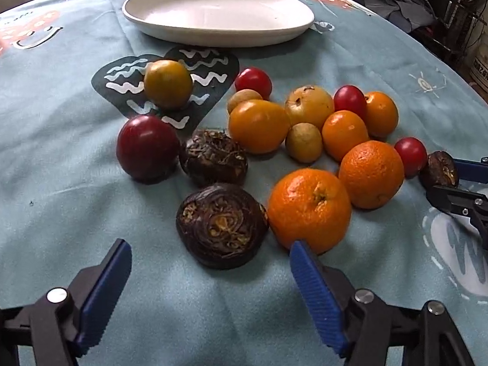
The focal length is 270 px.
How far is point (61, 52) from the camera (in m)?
0.265
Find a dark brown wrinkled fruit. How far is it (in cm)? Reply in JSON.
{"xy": [221, 222], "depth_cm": 12.8}
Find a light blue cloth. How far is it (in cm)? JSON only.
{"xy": [6, 191], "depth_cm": 15.1}
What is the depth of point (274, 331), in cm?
11.1
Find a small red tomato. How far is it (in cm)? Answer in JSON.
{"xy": [252, 78], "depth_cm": 20.6}
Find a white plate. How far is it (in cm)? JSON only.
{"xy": [196, 13], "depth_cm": 33.6}
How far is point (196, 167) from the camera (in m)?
0.150
